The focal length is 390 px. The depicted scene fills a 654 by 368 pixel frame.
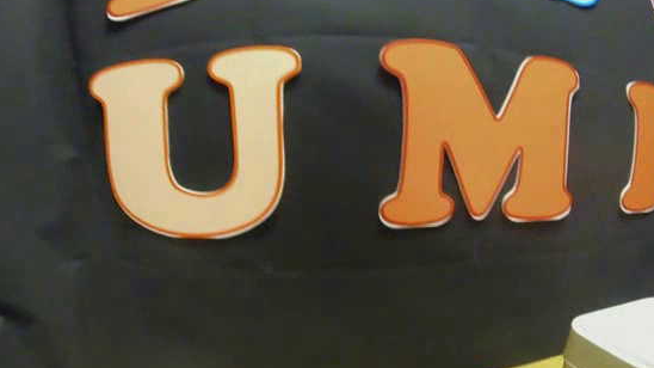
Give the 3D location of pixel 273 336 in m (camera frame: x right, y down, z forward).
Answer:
(-0.080, 0.271, 0.552)

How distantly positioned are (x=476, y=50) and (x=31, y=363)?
875 millimetres

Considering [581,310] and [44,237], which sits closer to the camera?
[44,237]

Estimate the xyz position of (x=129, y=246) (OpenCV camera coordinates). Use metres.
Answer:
(-0.290, 0.101, 0.501)

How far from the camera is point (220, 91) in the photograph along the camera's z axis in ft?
1.639

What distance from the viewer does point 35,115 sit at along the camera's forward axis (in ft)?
1.394

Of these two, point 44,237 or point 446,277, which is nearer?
point 44,237

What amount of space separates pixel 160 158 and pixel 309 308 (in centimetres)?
33.7

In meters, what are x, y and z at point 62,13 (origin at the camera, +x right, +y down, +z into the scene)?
(-0.408, -0.330, 0.450)

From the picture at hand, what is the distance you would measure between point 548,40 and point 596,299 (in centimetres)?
57.3

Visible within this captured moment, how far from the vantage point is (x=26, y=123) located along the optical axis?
1.364ft

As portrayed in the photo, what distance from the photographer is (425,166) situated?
543 millimetres

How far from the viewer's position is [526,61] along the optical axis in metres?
0.542

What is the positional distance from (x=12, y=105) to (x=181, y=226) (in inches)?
13.13

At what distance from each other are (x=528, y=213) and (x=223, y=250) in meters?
0.493

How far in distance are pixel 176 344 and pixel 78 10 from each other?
2.103 ft

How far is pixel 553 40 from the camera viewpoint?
547 millimetres

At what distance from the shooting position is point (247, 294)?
0.536 metres

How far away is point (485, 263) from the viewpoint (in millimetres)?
590

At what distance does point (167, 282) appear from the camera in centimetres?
51.4
